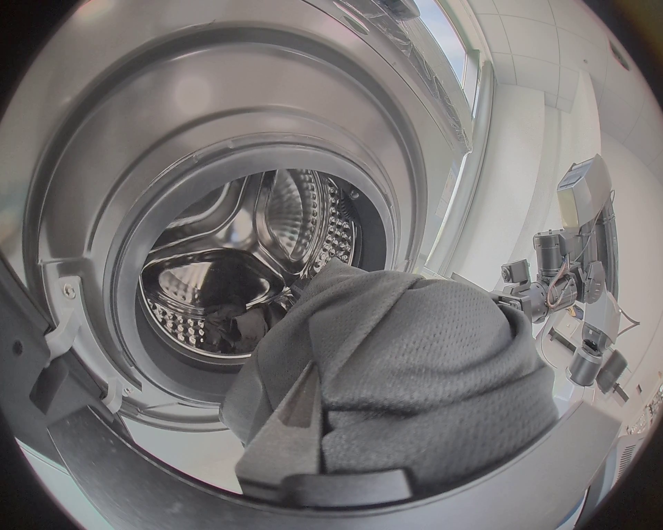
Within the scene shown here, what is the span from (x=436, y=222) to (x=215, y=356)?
0.428m

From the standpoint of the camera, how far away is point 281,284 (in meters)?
0.523

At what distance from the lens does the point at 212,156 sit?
0.251 ft

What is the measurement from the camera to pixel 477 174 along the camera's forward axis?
1.518 meters

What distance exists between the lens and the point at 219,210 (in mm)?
320

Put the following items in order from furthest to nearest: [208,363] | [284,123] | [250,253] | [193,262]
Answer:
1. [250,253]
2. [193,262]
3. [208,363]
4. [284,123]

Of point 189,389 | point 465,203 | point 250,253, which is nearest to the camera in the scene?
point 189,389

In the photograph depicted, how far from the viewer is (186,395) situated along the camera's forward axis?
0.430 ft

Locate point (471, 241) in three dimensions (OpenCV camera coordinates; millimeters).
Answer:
(1706, -284, 1840)

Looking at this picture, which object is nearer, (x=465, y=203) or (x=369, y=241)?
(x=369, y=241)

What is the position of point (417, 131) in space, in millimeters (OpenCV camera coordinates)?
(92, -142, 153)

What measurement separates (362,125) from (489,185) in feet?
7.918

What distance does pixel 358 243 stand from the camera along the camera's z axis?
0.275 m

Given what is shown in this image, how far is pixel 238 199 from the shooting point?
0.333 metres

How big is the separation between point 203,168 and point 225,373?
0.267 metres

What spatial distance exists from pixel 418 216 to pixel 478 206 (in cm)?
224.6

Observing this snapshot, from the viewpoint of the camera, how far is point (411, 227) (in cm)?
25.0

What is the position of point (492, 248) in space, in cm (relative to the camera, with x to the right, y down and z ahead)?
(190.1, -19.3, 167.2)

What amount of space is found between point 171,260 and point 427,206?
49.7 centimetres

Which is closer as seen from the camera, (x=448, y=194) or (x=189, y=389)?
(x=189, y=389)

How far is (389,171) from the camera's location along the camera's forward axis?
0.551 ft

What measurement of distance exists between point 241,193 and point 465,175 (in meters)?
2.219
